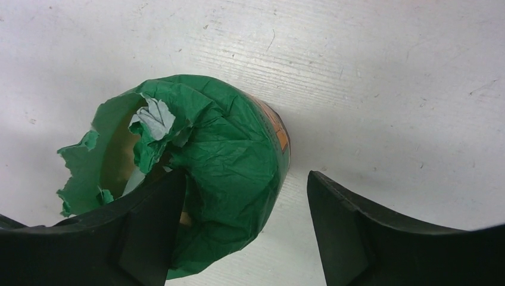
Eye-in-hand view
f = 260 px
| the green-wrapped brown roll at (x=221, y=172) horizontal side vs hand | left |
